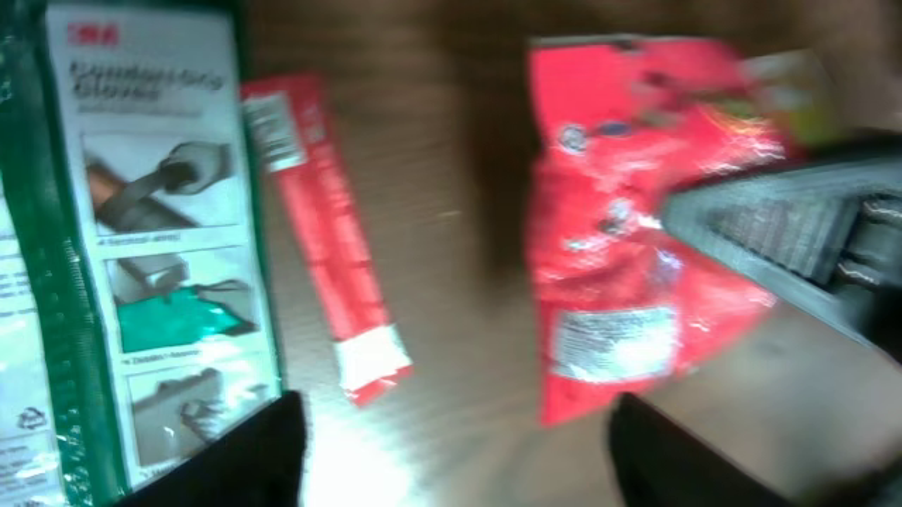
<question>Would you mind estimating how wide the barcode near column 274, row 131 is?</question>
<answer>Approximately 0.7 in</answer>
